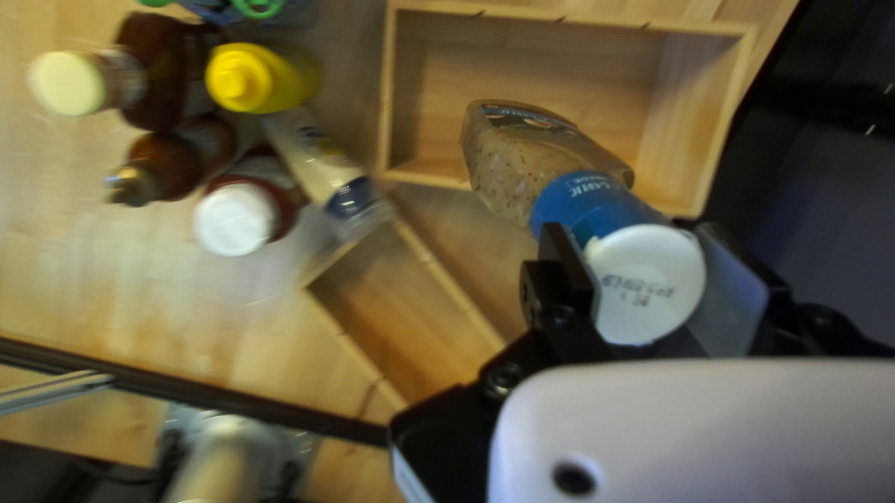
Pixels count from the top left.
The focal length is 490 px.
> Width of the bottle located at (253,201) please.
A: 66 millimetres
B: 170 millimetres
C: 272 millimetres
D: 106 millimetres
A: 66 millimetres
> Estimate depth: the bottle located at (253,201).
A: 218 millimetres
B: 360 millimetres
B: 360 millimetres
